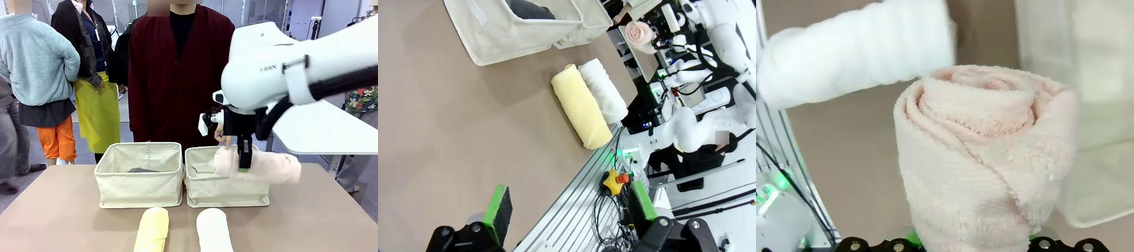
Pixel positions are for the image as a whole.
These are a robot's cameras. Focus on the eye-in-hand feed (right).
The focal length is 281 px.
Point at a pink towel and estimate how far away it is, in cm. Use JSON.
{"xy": [980, 167], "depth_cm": 8.0}
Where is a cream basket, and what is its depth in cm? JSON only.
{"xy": [1038, 41], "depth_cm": 26.0}
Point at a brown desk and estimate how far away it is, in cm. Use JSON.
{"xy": [854, 150], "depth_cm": 35.4}
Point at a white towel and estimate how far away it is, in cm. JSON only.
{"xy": [859, 44], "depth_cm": 22.9}
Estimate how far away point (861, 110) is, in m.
0.332
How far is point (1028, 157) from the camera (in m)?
0.083
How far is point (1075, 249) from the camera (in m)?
0.103
